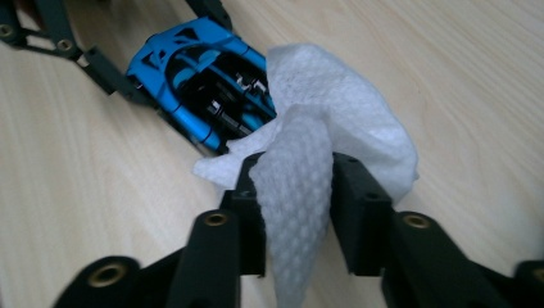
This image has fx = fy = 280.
Is the spot at pixel [404, 144] less than 23 cm from the camera? Answer in JSON.

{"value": true}

From this vantage point, how far off is the spot at pixel [329, 36] in cm? Roughly is fine. Answer in JSON.

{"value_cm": 20}

Which of the spot at pixel [312, 186] or the spot at pixel [105, 28] is the shorter distance from the camera? Answer in JSON.

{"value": "spot at pixel [312, 186]"}

what depth is the crumpled white tissue at [321, 167] at
(Unit: cm) Roughly is fine. Answer in JSON.

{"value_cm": 8}

Where along the depth axis is the spot at pixel [91, 230], counting from the camera in cm? Roughly is fine. Answer in JSON.

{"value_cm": 15}

